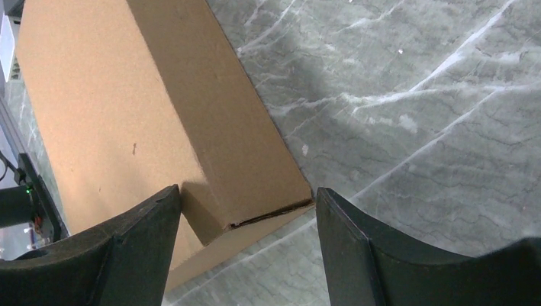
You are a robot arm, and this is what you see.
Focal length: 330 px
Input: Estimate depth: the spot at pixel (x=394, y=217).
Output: 5.8 inches.
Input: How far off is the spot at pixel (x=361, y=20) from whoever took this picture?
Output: 5.8 inches.
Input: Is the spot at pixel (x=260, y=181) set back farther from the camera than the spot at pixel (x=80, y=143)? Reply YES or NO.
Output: NO.
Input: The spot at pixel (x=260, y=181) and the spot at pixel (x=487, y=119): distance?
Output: 3.6 inches.
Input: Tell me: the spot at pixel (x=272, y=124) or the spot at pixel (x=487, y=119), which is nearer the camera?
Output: The spot at pixel (x=487, y=119).
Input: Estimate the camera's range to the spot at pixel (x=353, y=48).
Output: 6.0 inches.
